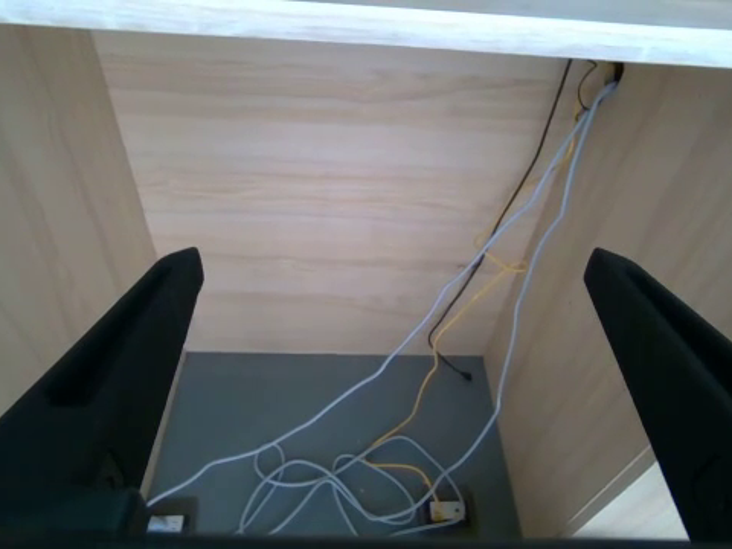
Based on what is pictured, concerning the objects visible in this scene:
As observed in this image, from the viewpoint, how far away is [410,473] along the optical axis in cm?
109.5

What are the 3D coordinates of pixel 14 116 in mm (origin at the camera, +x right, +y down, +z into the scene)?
(-382, -171, 563)

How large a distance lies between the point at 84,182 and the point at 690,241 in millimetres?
784

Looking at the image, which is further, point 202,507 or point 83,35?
point 202,507

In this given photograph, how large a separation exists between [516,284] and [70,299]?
2.695ft

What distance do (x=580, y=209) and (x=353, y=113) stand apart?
40.1 cm

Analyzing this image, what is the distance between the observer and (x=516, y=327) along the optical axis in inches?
42.95

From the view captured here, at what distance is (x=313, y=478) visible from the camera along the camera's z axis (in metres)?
1.079

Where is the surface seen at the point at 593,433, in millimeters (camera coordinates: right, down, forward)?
(350, 246, 792)

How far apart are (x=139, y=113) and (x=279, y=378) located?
26.08 inches

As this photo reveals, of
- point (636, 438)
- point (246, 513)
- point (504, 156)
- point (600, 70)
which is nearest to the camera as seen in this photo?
point (636, 438)

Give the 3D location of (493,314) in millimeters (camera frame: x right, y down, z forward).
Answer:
(293, 95, 1188)

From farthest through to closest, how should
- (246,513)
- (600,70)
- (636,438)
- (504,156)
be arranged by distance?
(246,513) → (504,156) → (600,70) → (636,438)

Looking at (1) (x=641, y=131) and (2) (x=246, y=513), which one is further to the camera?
(2) (x=246, y=513)

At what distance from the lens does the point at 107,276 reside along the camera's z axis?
31.25 inches

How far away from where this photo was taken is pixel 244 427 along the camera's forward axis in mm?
1138

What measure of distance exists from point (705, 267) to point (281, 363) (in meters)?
0.913

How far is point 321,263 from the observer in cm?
106.2

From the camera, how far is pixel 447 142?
2.880ft

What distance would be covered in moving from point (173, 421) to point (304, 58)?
2.669 ft

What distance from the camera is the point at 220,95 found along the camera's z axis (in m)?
0.806

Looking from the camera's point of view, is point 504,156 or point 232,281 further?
point 232,281

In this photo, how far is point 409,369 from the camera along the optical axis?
1.256m
